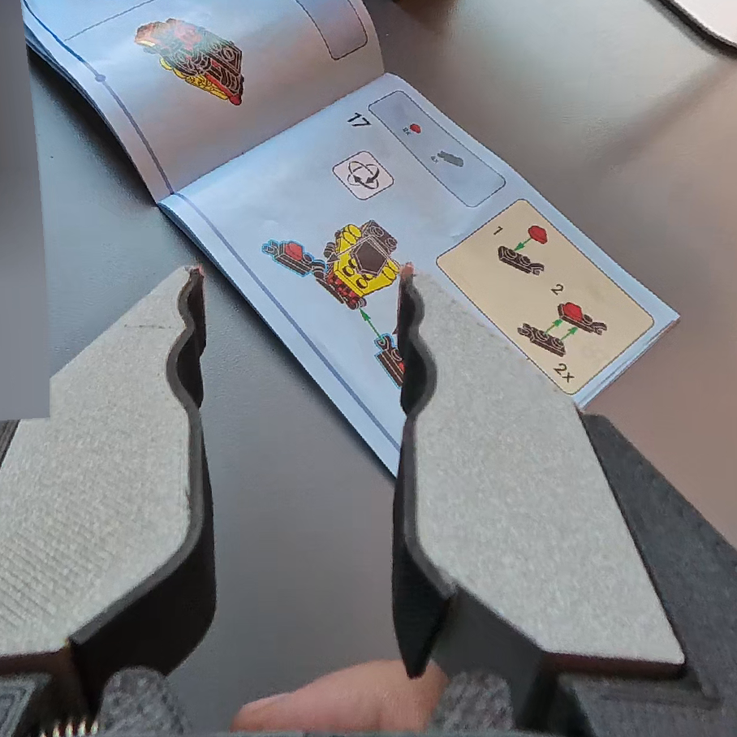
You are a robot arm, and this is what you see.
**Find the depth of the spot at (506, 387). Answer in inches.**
4.0 in.

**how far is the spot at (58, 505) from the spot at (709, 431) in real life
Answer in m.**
0.181 m.

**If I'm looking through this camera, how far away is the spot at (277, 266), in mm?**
196 mm.

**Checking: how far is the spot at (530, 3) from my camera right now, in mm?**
274 mm.

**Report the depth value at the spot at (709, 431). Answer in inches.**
7.8 in.

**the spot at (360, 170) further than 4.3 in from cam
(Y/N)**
Y.

